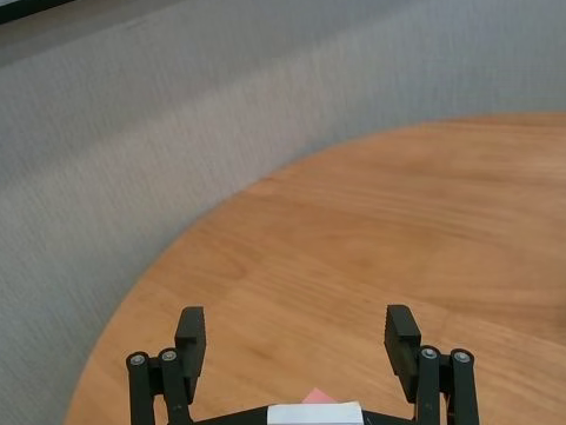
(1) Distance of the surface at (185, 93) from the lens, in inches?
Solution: 17.8 inches.
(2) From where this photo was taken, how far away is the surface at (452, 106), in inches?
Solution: 28.2 inches.
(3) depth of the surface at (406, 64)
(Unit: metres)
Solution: 0.628 metres.
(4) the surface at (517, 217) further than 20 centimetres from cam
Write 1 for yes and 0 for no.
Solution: 1
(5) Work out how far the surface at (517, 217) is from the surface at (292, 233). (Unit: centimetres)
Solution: 19.0 centimetres.
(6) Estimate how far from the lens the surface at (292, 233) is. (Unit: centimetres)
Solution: 43.5 centimetres.
